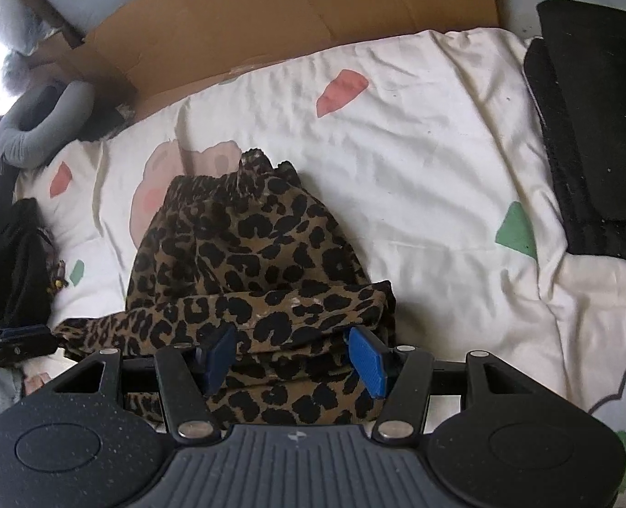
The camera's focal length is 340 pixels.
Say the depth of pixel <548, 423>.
Roughly 5.2 cm.
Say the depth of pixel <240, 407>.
Roughly 20.9 cm.
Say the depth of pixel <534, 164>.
Roughly 21.9 cm.
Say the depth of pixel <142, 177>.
Roughly 45.3 cm.
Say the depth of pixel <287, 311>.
Roughly 21.6 cm.
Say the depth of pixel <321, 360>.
Roughly 20.2 cm.
